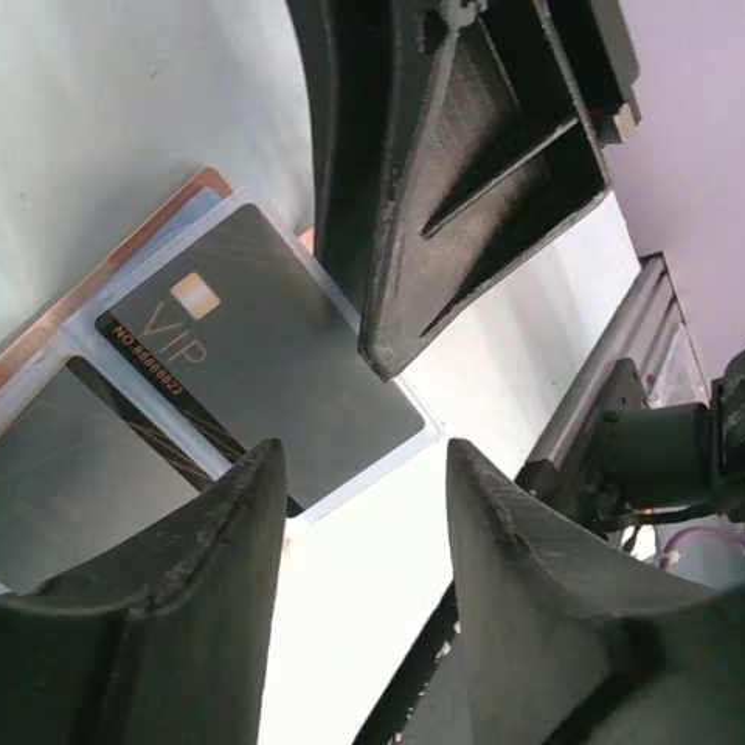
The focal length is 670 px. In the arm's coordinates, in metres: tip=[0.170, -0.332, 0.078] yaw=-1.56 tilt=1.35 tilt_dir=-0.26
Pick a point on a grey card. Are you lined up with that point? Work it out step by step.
Grey card: at (228, 329)
Going straight down, the gripper lands at: (173, 491)
Error right in the picture ≈ -0.004 m
Error up in the picture ≈ 0.042 m
Picture right, in the arm's axes = (cos(yaw), sin(yaw)) = (cos(-1.56), sin(-1.56)) = (0.011, -1.000)
Picture up, in the arm's axes = (-sin(yaw), cos(yaw)) = (1.000, 0.011)
Move = error right · picture right + error up · picture up = -0.004 · (0.011, -1.000) + 0.042 · (1.000, 0.011) = (0.042, 0.004) m
Goal = tip + move = (0.170, -0.332) + (0.042, 0.004) = (0.212, -0.328) m
Length of the move = √(0.042² + 0.004²) = 0.042 m
Lined up (within 0.02 m)? 0.042 ≥ 0.02, so no
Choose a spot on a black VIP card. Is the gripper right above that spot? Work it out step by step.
Black VIP card: at (81, 474)
Going straight down, the gripper lands at: (173, 491)
Error right in the picture ≈ -0.032 m
Error up in the picture ≈ -0.001 m
Picture right, in the arm's axes = (cos(yaw), sin(yaw)) = (cos(-1.56), sin(-1.56)) = (0.011, -1.000)
Picture up, in the arm's axes = (-sin(yaw), cos(yaw)) = (1.000, 0.011)
Move = error right · picture right + error up · picture up = -0.032 · (0.011, -1.000) + (-0.001) · (1.000, 0.011) = (-0.001, 0.032) m
Goal = tip + move = (0.170, -0.332) + (-0.001, 0.032) = (0.169, -0.300) m
Length of the move = √((-0.001)² + 0.032²) = 0.032 m
Lined up (within 0.02 m)? 0.032 ≥ 0.02, so no
